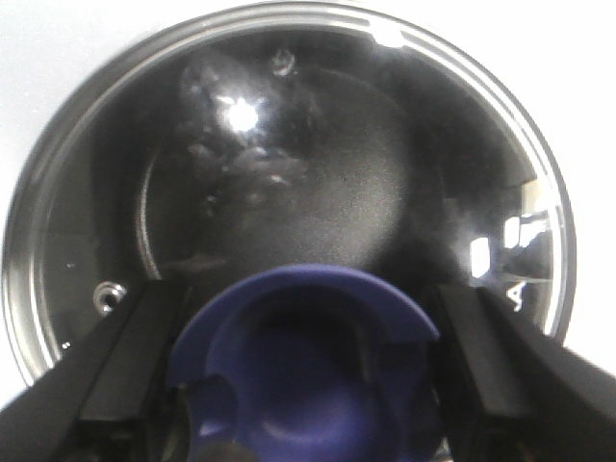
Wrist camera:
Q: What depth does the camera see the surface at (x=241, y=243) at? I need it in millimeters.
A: Estimated at 225 millimeters.
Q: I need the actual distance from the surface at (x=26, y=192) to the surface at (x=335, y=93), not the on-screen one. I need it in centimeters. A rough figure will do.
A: Roughly 13 centimeters.
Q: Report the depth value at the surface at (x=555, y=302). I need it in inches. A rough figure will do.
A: I'd say 9 inches.
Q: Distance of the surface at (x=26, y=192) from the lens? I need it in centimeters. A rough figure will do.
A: Around 18 centimeters.
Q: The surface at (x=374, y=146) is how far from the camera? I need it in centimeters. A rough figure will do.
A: Estimated at 22 centimeters.
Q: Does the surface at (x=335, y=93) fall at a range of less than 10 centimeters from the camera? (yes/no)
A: No
